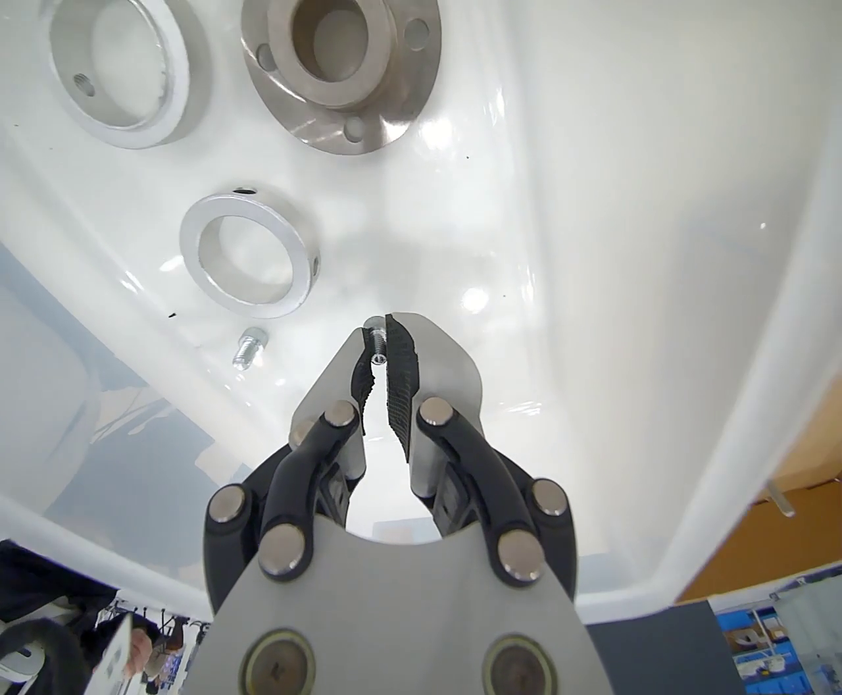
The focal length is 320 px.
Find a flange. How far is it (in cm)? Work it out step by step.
Location: (390, 97)
Endpoints: (250, 77), (436, 77)
Span in pixels = 436 - 250 = 186 px
True span ≈ 5.4 cm
Distance = focal length × true span / span in pixels = 320 × 5.4 / 186 = 9.3 cm
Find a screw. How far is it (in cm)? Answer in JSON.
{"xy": [376, 343], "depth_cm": 12.3}
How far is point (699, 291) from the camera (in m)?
0.135
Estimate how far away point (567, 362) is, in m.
0.165
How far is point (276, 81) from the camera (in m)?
0.089
